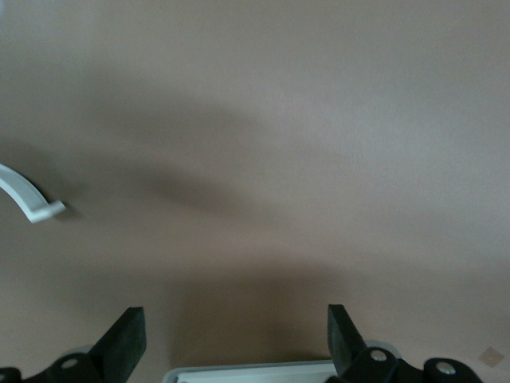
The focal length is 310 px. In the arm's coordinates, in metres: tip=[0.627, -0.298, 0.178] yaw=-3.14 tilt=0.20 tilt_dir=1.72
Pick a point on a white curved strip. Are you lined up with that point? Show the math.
White curved strip: pixel (25, 195)
Where the gripper would land: (242, 203)
Error right in the picture: about -0.220 m
Error up in the picture: about 0.022 m
Picture right, in the arm's axes = (cos(yaw), sin(yaw)) = (cos(-3.14), sin(-3.14)) = (-1.000, -0.002)
Picture up, in the arm's axes = (-sin(yaw), cos(yaw)) = (0.002, -1.000)
Move = error right * picture right + error up * picture up = -0.220 * (-1.000, -0.002) + 0.022 * (0.002, -1.000) = (0.220, -0.022) m
Goal = tip + move = (0.627, -0.298) + (0.220, -0.022) = (0.847, -0.320) m
Length of the move = sqrt(0.220^2 + (-0.022)^2) = 0.221 m
Lined up (within 0.02 m)? 0.221 >= 0.02, so no
